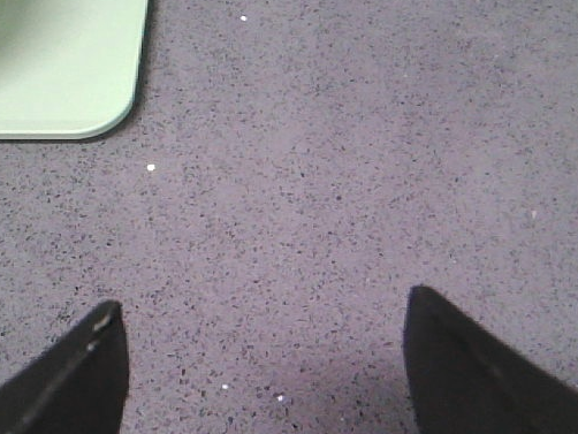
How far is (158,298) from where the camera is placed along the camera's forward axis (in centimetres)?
30.8

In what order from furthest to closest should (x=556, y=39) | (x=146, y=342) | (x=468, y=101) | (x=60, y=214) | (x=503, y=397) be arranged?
(x=556, y=39)
(x=468, y=101)
(x=60, y=214)
(x=146, y=342)
(x=503, y=397)

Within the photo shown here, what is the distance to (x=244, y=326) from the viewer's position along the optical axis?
0.303 m

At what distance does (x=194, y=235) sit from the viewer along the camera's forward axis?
32.7 cm

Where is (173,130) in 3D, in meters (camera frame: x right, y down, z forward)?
(-0.075, -0.056, 0.362)

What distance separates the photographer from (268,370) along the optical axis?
293mm

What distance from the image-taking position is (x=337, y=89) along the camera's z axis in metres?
0.383

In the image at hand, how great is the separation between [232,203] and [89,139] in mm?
104

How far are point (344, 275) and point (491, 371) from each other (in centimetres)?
23.5

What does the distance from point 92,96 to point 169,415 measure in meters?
0.209

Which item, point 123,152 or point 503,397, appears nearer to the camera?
point 503,397

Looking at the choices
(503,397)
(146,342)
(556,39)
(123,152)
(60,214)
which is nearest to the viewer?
(503,397)

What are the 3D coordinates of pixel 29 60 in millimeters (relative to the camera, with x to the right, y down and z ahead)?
(-181, -109, 383)

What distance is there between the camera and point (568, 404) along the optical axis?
76mm

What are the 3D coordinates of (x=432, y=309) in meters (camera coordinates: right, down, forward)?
(0.026, 0.016, 0.105)

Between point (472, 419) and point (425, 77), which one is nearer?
point (472, 419)

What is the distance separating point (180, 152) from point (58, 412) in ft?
0.935

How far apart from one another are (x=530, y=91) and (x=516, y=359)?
1.122 feet

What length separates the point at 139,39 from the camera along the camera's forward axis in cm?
38.3

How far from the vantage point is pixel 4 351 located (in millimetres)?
291

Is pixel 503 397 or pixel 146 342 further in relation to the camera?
pixel 146 342

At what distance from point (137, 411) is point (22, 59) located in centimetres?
25.4

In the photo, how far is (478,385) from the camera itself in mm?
84
